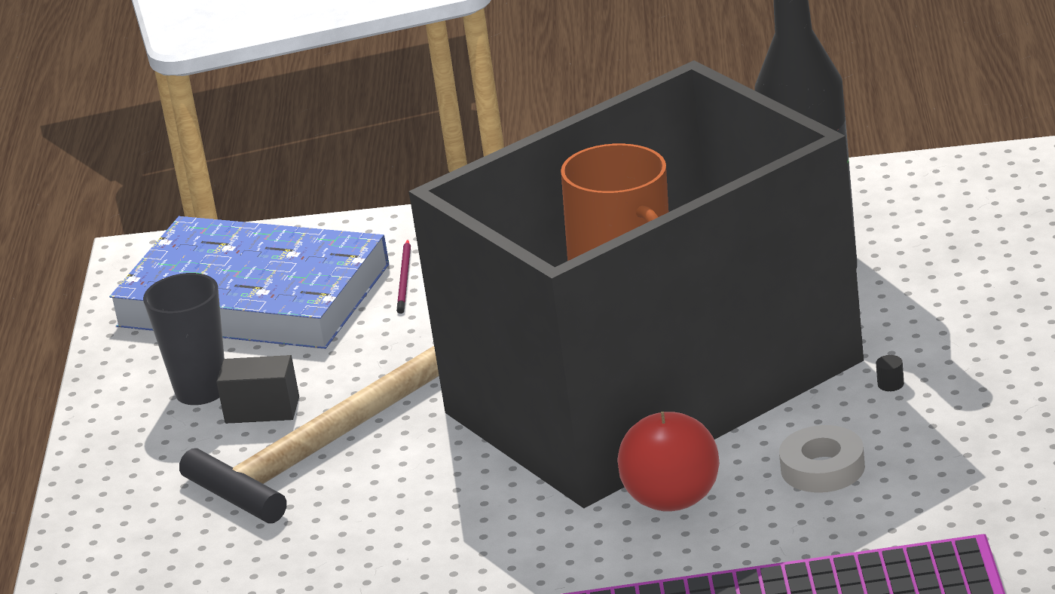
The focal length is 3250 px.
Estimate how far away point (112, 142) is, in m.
4.837
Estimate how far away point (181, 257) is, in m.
3.001
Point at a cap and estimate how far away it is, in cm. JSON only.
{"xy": [890, 373], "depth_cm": 271.8}
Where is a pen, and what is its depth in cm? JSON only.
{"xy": [403, 277], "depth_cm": 297.1}
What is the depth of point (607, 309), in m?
2.571
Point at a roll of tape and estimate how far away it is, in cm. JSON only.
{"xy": [822, 470], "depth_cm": 260.9}
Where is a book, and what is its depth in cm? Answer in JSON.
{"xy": [263, 277], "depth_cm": 295.1}
